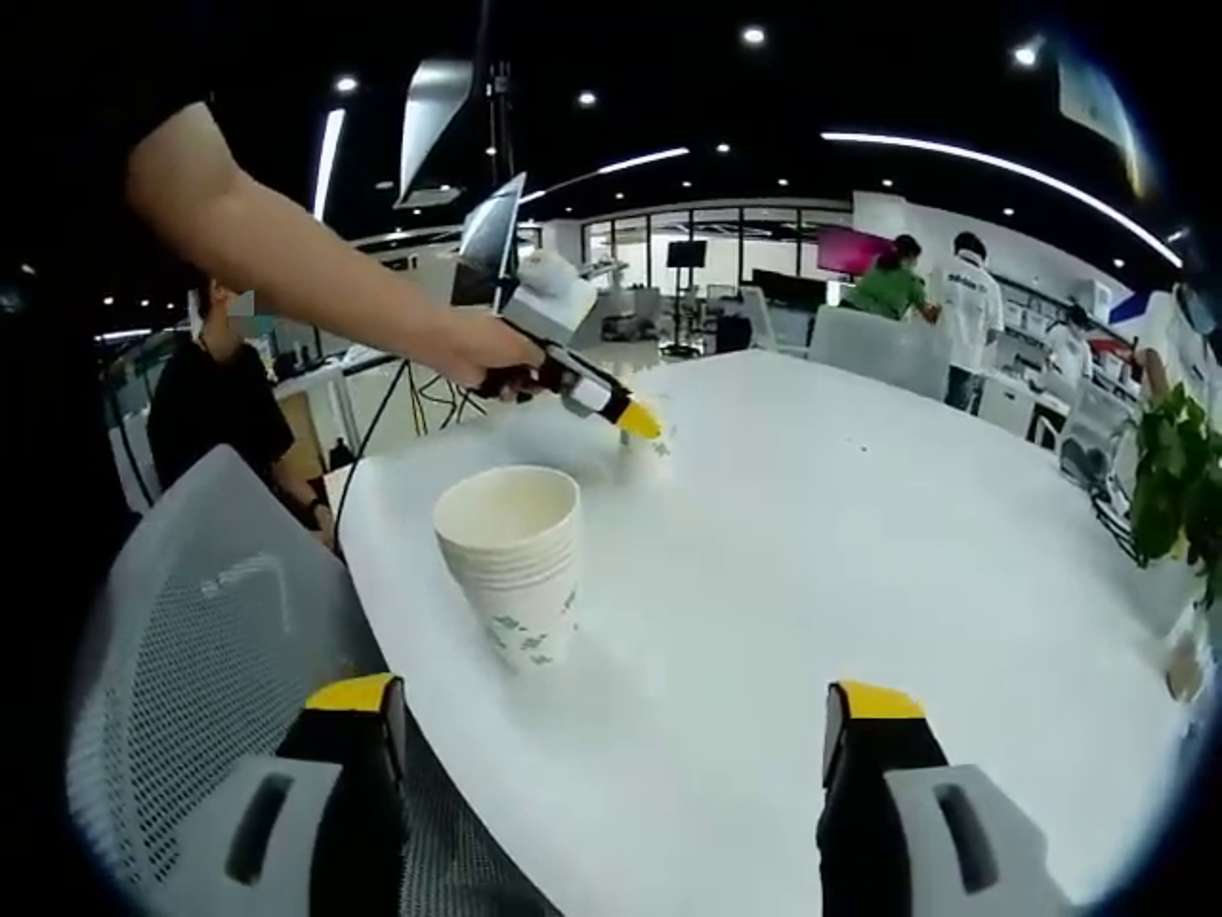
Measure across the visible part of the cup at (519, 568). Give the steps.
Actual size ≈ 6.2 cm
Opposite edges: (447, 568), (577, 568)
Size in pixels = 577 − 447 = 130 px
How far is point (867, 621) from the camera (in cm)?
24.4
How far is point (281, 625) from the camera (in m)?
0.196
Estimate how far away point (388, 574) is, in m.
0.302
